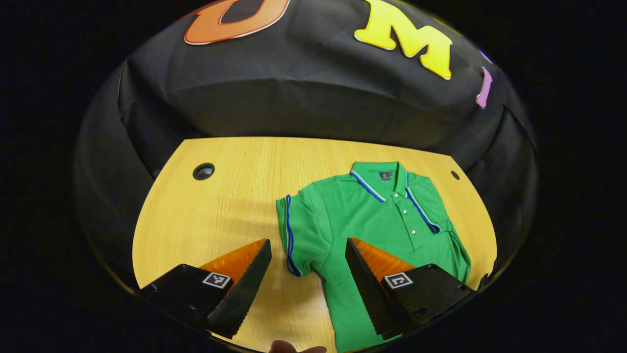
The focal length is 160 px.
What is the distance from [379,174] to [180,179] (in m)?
0.46

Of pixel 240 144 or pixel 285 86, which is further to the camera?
pixel 240 144

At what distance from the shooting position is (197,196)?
235 mm

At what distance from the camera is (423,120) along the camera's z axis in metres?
0.38

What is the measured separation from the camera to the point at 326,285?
167mm

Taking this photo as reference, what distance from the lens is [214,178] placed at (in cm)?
27.4

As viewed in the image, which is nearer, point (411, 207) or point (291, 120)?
point (411, 207)

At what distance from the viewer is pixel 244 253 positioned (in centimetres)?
10.9

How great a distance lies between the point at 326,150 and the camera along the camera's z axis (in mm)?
389

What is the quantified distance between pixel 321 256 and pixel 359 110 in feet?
1.23

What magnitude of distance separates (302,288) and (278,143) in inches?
13.84

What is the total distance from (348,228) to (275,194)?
0.14 metres

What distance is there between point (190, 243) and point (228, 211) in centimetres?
9.7

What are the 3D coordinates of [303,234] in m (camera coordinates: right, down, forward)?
(-0.013, 0.091, 0.219)

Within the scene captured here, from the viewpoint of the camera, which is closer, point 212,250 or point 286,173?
point 212,250

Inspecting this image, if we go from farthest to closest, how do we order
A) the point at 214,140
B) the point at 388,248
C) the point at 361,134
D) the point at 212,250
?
the point at 361,134
the point at 214,140
the point at 388,248
the point at 212,250

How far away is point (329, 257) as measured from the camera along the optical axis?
0.20 meters

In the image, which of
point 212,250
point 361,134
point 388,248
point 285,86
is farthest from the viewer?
point 361,134

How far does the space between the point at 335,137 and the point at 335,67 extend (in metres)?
0.22

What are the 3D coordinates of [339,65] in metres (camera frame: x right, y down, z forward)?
(0.059, -0.283, 0.251)

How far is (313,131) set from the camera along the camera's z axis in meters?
0.40

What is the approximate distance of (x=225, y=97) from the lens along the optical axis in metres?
0.27

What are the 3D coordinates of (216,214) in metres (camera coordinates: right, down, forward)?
(-0.160, 0.066, 0.221)
